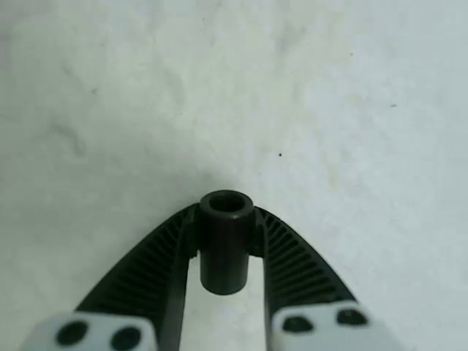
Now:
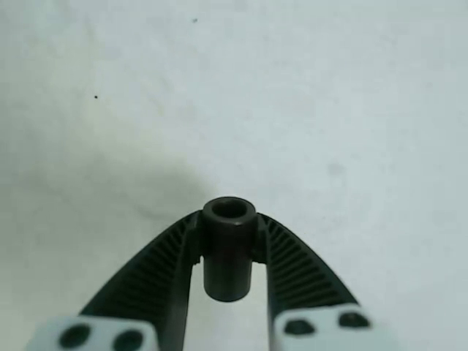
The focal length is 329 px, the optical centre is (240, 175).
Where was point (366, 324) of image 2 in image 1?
on the gripper
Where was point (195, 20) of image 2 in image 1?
[388, 105]
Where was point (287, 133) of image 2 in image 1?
[439, 229]
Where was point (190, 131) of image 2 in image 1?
[350, 207]
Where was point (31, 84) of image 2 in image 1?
[222, 132]
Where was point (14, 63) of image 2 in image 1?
[214, 110]
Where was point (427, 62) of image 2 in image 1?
out of view
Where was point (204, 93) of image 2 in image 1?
[374, 174]
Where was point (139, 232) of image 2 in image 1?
hidden
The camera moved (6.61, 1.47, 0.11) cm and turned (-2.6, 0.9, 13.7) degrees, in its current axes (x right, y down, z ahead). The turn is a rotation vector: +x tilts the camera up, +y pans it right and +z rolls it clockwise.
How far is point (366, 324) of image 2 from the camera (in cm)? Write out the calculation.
In image 1: it moves with the camera, so can't triangulate
Estimated depth ~ 7.6 cm
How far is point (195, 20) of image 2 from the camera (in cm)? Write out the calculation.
In image 1: (388, 105)
Lens distortion: small
With the camera's turn undone = (388, 105) rotated by (2.6, -0.9, -13.7) degrees = (361, 57)
Shift in x = 361 - 195 = 166 px
Pixels from centre = 361 - 240 = 121 px
Depth = (focal length * move right - pixels from centre * move ahead) / shift = (329 * 6.61 - 121 * 0.11) / 166 = (2174.69 - 13.31) / 166 = 2161.38 / 166 = 13.0 cm
